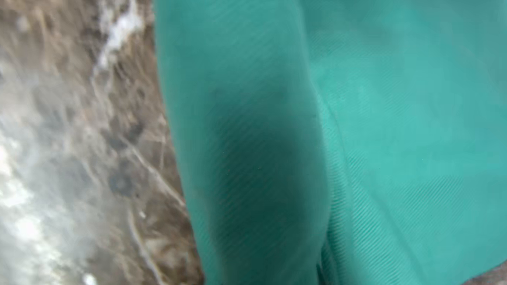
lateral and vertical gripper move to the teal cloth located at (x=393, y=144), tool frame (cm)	right 7; up 2
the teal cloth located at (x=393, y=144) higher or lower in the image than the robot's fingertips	higher
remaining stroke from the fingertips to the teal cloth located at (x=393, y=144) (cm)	5
